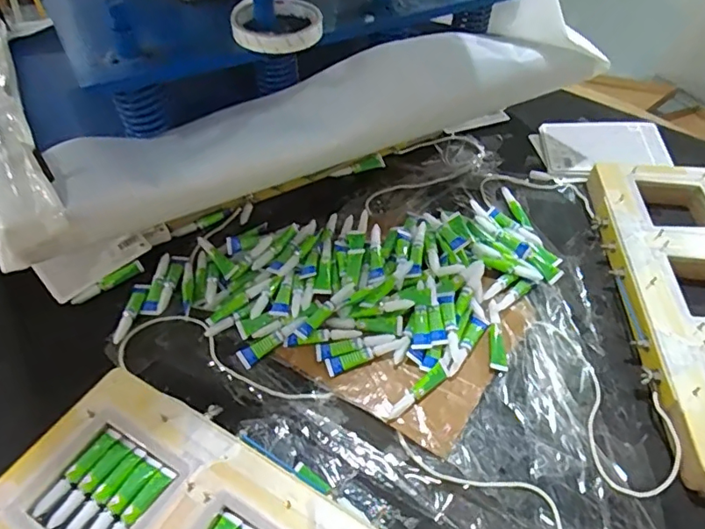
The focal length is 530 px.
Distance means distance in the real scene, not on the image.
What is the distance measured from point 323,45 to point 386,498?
0.451 meters

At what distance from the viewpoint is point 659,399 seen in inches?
20.14

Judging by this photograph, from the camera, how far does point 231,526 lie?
420 millimetres

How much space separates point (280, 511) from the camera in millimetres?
426

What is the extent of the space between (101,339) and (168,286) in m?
0.088

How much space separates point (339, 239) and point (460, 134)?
1.003 ft

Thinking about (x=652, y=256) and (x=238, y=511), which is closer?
(x=238, y=511)

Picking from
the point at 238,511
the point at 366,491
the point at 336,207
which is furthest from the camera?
the point at 336,207

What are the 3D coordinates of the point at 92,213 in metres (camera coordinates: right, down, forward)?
(-0.230, -0.045, 0.479)

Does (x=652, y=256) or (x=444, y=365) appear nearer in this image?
(x=444, y=365)

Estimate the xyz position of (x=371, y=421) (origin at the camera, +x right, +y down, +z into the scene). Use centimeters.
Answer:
(1.9, 15.3, 51.3)

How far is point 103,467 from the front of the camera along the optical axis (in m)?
0.452

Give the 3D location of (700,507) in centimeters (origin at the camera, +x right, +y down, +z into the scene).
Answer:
(30.9, 21.6, 46.0)

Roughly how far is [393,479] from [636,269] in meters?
0.359

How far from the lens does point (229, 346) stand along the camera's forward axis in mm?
573

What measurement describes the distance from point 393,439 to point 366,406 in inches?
1.64

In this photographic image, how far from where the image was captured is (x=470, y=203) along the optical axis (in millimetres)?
699

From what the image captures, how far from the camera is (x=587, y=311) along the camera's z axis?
0.599 m

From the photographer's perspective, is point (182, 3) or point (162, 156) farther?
point (182, 3)

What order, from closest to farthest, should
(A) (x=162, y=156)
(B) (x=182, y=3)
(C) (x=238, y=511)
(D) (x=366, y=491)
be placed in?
(C) (x=238, y=511) → (D) (x=366, y=491) → (A) (x=162, y=156) → (B) (x=182, y=3)

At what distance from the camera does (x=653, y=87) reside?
2033 mm

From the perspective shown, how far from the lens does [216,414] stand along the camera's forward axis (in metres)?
0.492

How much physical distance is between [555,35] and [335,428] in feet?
1.725
